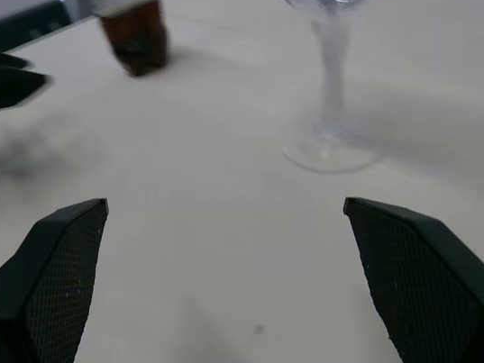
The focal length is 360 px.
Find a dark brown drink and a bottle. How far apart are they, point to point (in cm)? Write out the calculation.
Dark brown drink: at (136, 31), depth ≈ 36.6 cm
Bottle: at (126, 4), depth ≈ 35.1 cm
Difference across the image ≈ 2.3 cm
Depth difference = 36.6 − 35.1 = 1.5 cm
Straight-line distance = √(difference across the image² + depth difference²) = √(2.3² + 1.5²) = 2.7 cm
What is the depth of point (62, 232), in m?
0.07
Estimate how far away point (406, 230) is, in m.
0.07
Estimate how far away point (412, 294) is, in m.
0.07
